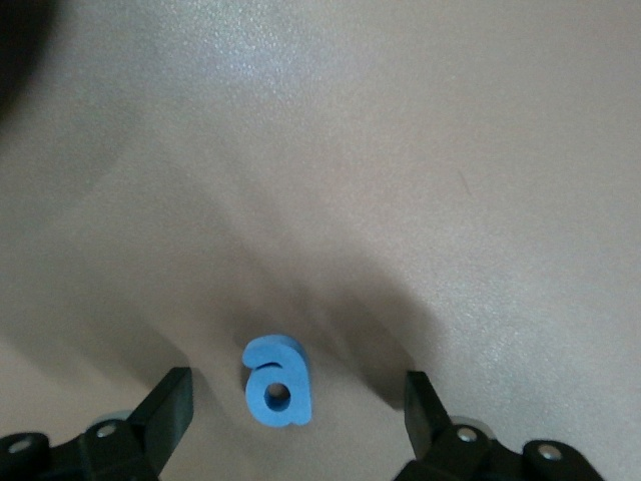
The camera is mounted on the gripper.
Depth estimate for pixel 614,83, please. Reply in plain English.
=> Depth: 0.132 m.
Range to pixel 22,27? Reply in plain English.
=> About 0.129 m from the camera.
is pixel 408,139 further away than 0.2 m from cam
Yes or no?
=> no
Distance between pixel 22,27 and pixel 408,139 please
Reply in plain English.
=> ~0.135 m
